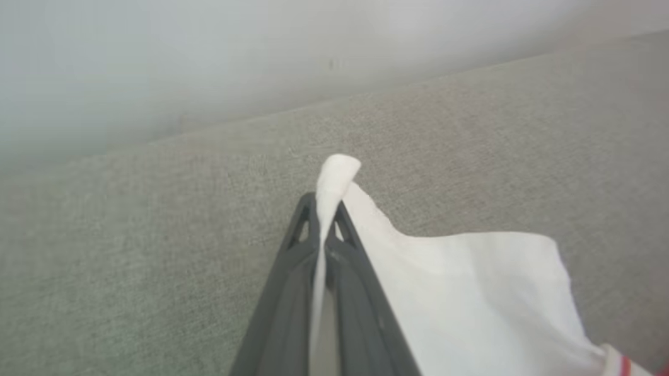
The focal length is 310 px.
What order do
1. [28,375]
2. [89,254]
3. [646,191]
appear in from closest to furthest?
[28,375] < [89,254] < [646,191]

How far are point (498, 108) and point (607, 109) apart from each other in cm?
11.0

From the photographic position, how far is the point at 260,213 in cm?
13.9

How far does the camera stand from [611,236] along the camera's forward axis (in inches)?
6.72

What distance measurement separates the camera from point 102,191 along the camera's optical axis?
0.14 meters

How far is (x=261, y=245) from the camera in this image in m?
0.13

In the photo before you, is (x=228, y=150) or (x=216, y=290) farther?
(x=228, y=150)

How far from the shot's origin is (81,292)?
106 mm

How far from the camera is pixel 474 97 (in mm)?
232

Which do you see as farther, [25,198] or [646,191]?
[646,191]

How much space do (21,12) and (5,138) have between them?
0.373ft

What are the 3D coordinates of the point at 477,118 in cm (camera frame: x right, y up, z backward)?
(9.7, 4.8, -21.8)

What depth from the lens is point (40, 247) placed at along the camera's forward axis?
0.12m

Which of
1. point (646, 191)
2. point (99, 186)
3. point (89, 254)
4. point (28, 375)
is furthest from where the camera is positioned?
point (646, 191)

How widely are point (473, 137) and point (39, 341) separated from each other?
238 mm

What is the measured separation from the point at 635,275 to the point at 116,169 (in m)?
0.27

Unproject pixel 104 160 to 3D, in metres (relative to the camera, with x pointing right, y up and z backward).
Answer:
(-0.119, 0.014, -0.147)

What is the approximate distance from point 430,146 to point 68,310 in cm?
19.4

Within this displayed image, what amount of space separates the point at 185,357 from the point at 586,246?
194 mm

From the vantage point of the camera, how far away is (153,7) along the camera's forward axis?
0.21 meters

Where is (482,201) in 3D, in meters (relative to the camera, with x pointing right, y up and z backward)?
(0.077, -0.007, -0.167)

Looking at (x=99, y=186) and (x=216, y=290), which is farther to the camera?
(x=99, y=186)

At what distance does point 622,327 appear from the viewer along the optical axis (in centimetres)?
13.8
